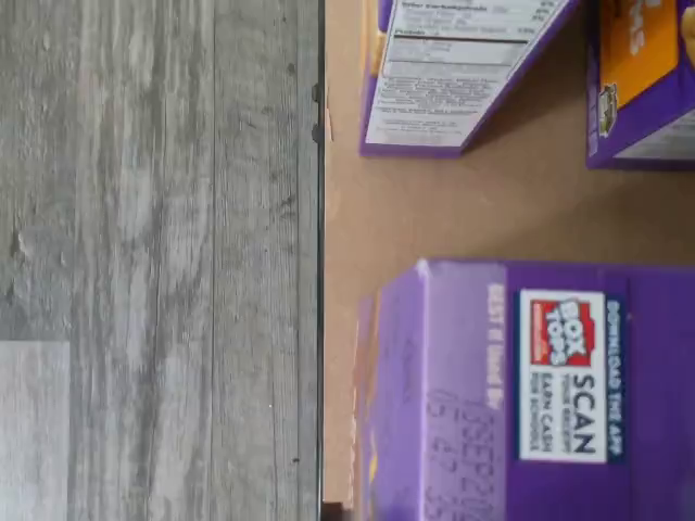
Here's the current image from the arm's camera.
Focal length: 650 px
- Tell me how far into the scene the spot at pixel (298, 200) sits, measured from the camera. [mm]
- I'd estimate 370 mm.
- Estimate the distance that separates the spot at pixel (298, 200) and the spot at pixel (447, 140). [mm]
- approx 120 mm
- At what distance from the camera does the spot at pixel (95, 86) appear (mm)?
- The camera is 369 mm from the spot at pixel (95, 86).
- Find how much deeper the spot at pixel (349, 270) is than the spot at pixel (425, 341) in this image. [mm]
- Just about 202 mm.
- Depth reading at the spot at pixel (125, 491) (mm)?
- Maybe 354 mm.
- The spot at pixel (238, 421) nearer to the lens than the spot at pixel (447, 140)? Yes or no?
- no
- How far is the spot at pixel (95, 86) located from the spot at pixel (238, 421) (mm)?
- Roughly 203 mm in a straight line.
